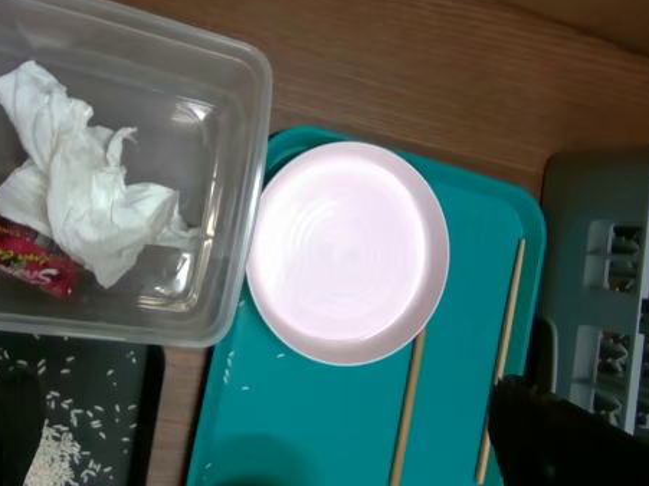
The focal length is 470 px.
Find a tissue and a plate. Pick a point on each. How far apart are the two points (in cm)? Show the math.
Tissue: at (64, 196), depth ≈ 30.0 cm
Plate: at (348, 258), depth ≈ 40.8 cm
Offset in the image plane ≈ 20.7 cm
Depth offset = 40.8 - 30.0 = 10.8 cm
Distance = √(offset in the image plane² + depth offset²) = √(20.7² + 10.8²) = 23.3 cm
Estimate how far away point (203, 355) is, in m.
0.378
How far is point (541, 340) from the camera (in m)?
0.452
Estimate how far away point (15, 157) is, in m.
0.335
